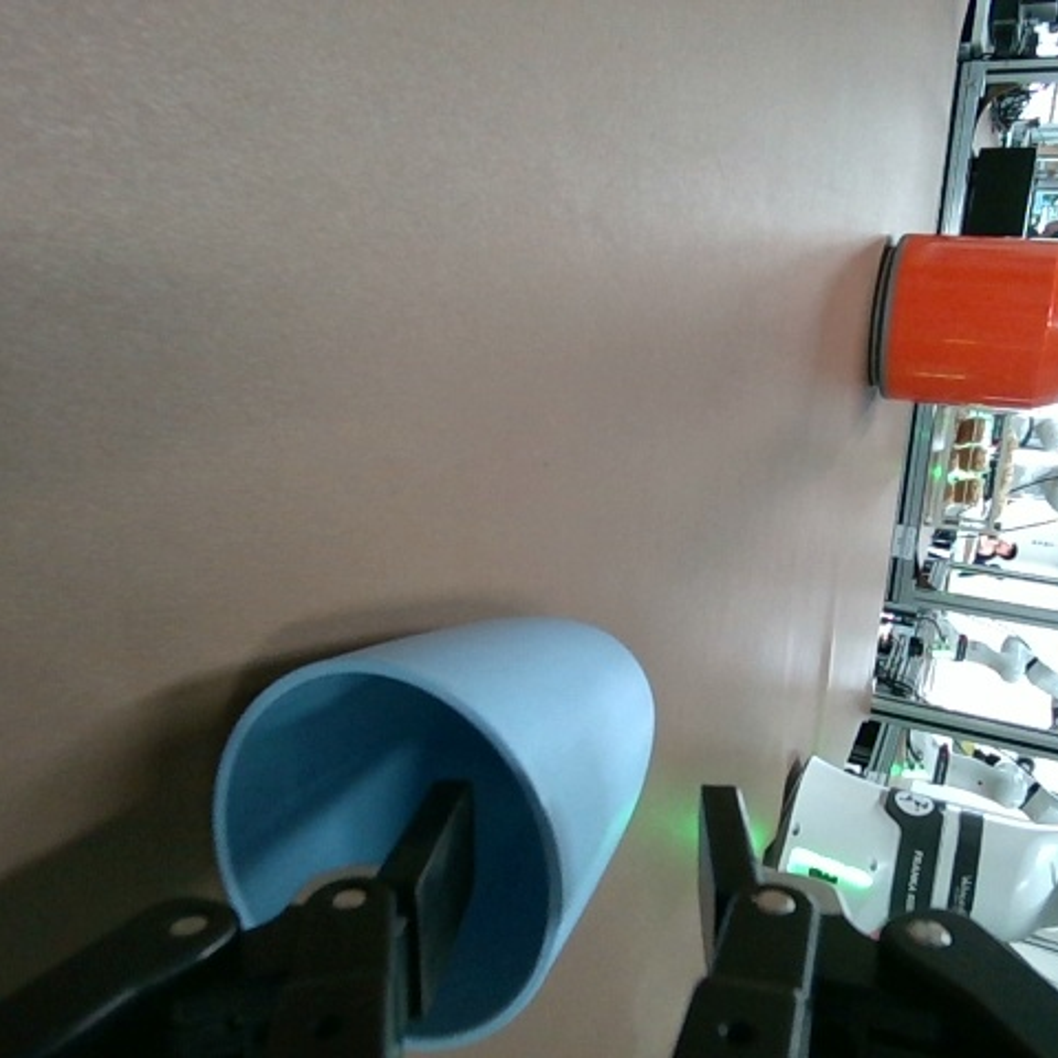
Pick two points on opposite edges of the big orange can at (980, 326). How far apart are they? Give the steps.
Real size ≈ 17.0 cm
Endpoints: (974, 404), (987, 239)
Size in the image = √((987 - 974)² + (404 - 239)²) = 166 px
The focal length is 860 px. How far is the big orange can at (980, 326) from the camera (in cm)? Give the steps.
Distance from the camera = focal length · real size / size in the image = 860 · 17.0 / 166 = 88.1 cm
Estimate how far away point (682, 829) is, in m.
0.514
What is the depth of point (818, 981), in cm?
10.4
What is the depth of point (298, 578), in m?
0.191
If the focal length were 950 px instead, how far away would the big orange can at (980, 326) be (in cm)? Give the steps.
Distance from the camera = focal length · real size / size in the image = 950 · 17.0 / 166 = 97.3 cm
